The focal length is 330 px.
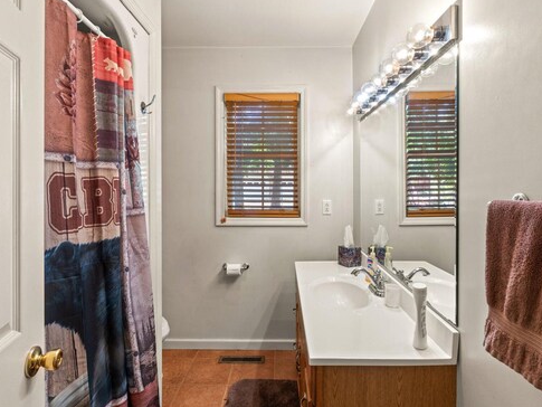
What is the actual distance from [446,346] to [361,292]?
0.70m

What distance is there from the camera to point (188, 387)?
2170mm

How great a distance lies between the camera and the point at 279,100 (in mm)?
2502

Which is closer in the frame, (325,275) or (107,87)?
(107,87)

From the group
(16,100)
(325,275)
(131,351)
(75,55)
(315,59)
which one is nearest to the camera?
(16,100)

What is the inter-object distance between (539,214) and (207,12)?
82.9 inches

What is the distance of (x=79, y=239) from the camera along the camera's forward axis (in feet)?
3.65

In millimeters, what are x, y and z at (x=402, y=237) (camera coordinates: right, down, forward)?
(632, 160, 1558)

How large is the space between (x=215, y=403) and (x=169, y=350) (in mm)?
756

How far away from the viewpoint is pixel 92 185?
1.18 meters

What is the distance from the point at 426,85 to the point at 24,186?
1.36 meters

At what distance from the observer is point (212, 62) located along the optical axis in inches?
98.9

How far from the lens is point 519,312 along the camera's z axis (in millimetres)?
683

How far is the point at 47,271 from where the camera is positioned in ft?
3.26

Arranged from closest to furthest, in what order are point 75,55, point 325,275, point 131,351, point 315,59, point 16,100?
point 16,100
point 75,55
point 131,351
point 325,275
point 315,59

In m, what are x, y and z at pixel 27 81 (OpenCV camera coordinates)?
(-0.51, -0.26, 0.69)

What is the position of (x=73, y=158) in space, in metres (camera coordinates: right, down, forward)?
(-0.64, -0.15, 1.07)

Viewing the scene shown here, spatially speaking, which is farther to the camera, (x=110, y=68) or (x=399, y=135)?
(x=399, y=135)

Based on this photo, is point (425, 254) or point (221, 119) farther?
point (221, 119)

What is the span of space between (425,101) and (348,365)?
1040mm

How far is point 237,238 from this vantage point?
101 inches

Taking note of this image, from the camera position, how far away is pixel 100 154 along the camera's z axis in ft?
3.90

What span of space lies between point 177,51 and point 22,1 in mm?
1993
